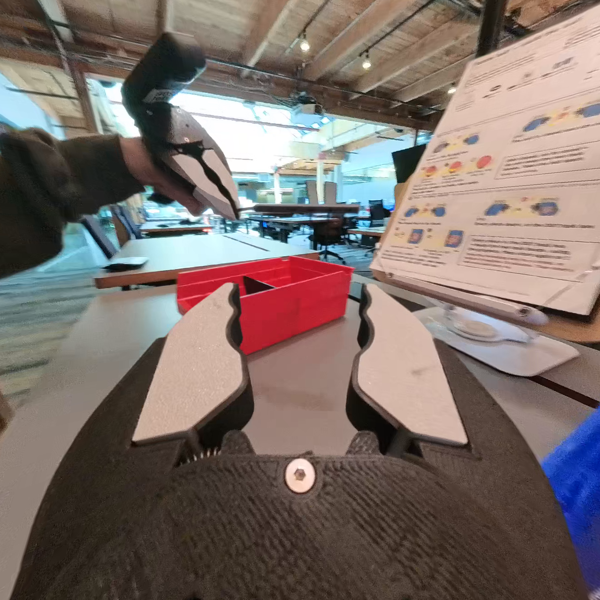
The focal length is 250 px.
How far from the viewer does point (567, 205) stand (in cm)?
29.1

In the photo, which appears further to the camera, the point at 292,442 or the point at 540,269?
the point at 540,269

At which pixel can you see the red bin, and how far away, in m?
[292, 302], 0.415 m

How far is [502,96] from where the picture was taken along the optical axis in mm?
398

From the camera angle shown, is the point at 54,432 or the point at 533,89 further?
the point at 533,89

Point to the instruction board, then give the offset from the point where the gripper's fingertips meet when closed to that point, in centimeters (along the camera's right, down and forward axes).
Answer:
[506, 194], offset (28.2, -13.5, 19.8)

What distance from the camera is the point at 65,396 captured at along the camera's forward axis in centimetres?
31.9

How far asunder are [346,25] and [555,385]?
541.4 cm

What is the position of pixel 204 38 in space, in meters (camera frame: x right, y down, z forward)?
(-1.460, -4.007, 3.864)

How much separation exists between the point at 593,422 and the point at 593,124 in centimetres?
36.2

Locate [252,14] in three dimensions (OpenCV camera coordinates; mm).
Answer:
(-652, -3933, 3468)

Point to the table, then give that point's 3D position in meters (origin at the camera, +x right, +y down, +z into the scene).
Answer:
[97, 357], at (-0.323, 0.092, 0.402)

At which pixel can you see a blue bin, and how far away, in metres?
[577,487], 0.147 metres

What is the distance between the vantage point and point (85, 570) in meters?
0.039

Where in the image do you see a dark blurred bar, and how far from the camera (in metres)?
[305,207], 2.896 metres

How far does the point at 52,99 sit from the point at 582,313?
749.1 cm

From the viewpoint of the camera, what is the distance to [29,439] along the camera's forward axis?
258 mm

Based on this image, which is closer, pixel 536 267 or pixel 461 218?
pixel 536 267

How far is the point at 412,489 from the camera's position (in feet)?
0.158

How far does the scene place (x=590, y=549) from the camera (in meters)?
0.167

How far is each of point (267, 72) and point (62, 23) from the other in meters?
2.650

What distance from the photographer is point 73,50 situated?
352.9 centimetres
